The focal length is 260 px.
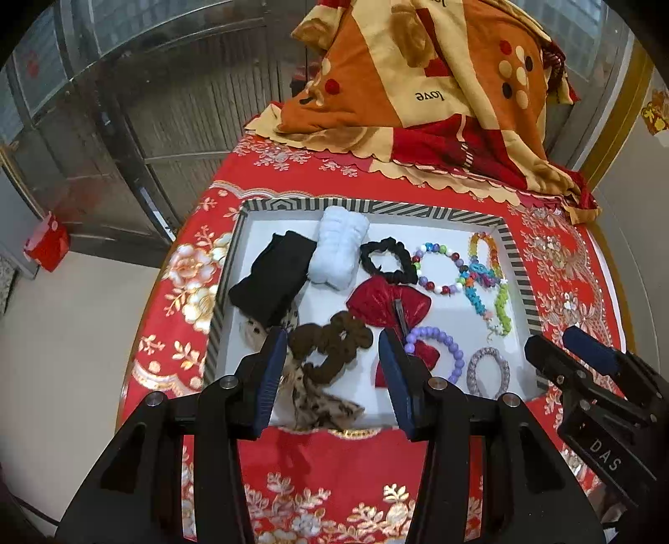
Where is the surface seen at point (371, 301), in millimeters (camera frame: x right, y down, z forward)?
(39, 26, 242)

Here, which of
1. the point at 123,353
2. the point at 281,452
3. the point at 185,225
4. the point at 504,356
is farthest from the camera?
the point at 123,353

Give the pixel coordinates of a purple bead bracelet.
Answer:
[443,347]

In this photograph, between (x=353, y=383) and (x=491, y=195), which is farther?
(x=491, y=195)

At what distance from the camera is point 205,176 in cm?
85.1

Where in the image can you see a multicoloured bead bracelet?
[439,268]

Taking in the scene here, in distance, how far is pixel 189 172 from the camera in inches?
32.66

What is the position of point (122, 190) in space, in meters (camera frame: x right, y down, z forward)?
(-0.920, -0.367, 0.814)

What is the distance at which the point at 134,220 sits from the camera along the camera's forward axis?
1.028 meters

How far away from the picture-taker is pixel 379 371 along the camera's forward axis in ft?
0.689

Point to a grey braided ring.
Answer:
[487, 370]

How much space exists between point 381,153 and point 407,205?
14.2 cm

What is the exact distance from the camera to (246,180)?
0.345m

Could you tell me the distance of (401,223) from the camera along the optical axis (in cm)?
30.3

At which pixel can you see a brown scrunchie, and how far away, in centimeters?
[330,341], 21.5 centimeters

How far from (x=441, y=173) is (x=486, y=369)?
0.302 metres

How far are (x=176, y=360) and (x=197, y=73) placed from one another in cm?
73.5

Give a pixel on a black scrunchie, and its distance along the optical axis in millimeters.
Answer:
[387,260], 281 millimeters

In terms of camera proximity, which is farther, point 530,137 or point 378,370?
point 530,137

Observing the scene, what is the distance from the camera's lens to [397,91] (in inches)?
14.33

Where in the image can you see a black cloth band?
[272,278]

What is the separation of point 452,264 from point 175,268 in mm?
321

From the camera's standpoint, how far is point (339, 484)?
0.557 ft
